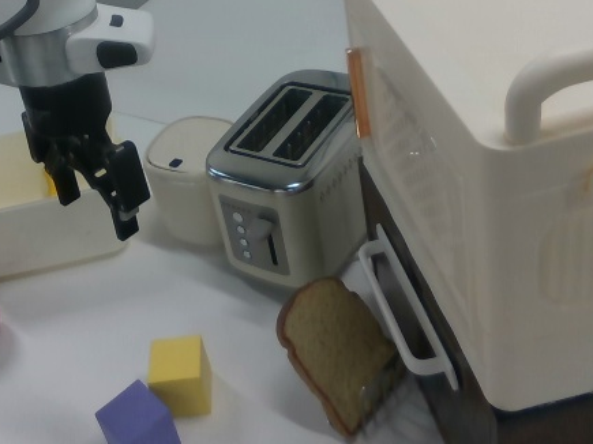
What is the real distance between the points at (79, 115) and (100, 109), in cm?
2.1
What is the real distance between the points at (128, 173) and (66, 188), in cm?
13.0
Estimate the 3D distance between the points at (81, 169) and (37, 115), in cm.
6.7
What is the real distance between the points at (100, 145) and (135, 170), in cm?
3.9
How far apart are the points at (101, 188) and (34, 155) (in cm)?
11.3
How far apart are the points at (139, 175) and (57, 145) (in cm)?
8.5
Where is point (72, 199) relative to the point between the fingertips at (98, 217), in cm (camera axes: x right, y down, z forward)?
-2.9, -1.4, 3.0
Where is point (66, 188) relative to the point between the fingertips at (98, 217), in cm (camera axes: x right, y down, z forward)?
-3.4, -2.6, 2.0
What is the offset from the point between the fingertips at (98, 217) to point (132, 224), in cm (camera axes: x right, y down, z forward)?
3.5, 0.0, -4.7
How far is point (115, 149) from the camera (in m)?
0.70
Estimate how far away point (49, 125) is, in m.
0.70
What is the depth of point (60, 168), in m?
0.81
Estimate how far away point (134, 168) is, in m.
0.71
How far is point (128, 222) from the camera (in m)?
0.74
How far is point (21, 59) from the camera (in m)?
0.66
